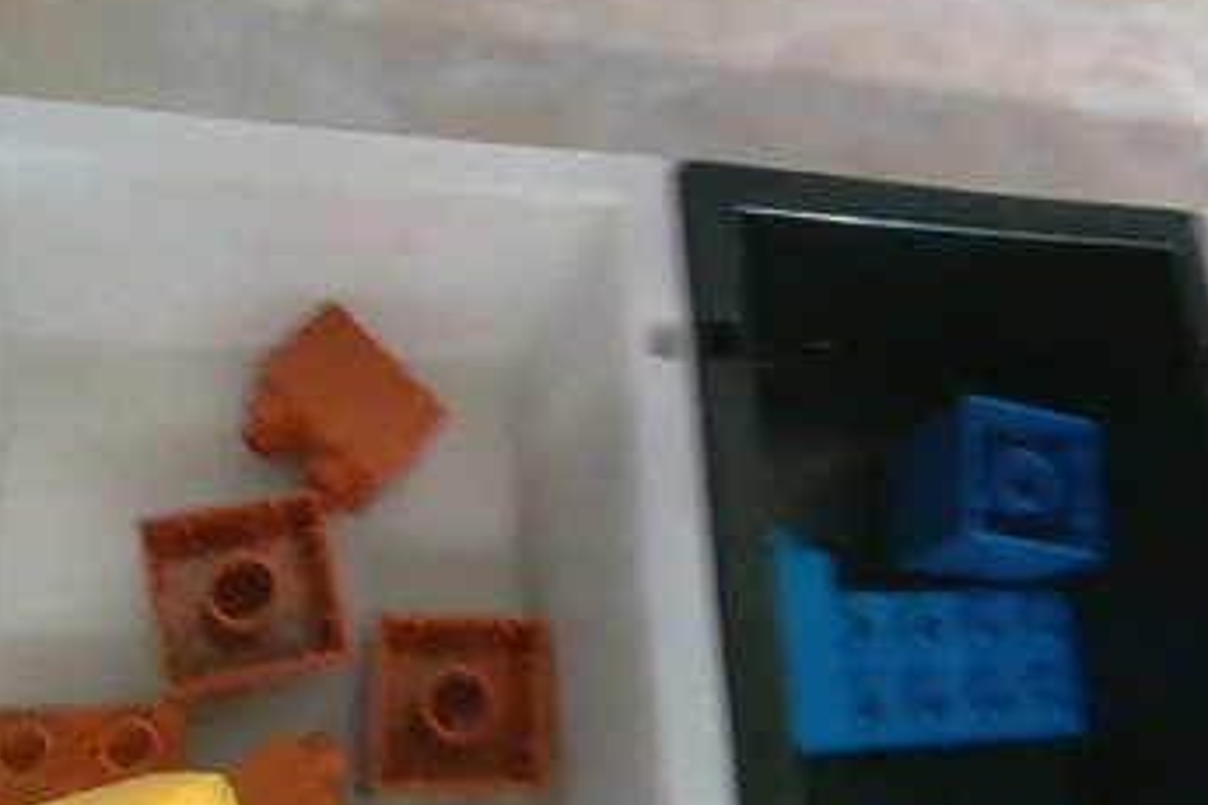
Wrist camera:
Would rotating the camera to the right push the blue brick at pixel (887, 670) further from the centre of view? no
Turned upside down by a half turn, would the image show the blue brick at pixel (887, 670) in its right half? no
